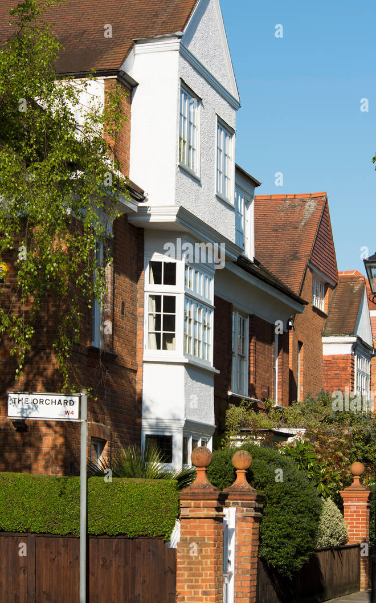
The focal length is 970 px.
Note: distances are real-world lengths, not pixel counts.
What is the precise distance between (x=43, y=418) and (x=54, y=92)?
464 cm

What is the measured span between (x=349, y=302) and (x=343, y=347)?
1862mm

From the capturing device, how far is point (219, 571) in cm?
1261

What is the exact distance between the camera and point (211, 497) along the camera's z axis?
12.4 m

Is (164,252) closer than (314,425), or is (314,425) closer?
(164,252)

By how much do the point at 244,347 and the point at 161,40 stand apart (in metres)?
8.87

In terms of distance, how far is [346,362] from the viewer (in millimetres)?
33552

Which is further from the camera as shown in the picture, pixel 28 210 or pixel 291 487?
pixel 291 487

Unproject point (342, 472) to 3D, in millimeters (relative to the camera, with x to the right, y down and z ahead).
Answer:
(3595, 3964, 22726)

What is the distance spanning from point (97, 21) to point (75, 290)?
6.82m

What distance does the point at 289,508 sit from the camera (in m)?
14.9

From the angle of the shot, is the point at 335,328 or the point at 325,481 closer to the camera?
the point at 325,481

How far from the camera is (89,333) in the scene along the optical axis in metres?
16.2

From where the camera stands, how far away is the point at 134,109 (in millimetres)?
18432

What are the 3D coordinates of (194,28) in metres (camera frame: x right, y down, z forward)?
(0.13, -5.50, 19.51)

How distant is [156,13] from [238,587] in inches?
445

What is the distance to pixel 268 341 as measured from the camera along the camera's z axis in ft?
86.9

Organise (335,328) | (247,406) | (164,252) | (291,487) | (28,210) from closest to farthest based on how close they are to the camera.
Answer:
1. (28,210)
2. (291,487)
3. (164,252)
4. (247,406)
5. (335,328)

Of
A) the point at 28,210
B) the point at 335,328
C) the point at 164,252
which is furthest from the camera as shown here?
the point at 335,328

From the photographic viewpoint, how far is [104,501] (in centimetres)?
1249

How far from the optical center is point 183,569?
12.4m

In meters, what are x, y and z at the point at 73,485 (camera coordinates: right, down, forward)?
(-1.45, 2.34, 12.47)

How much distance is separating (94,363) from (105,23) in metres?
7.37
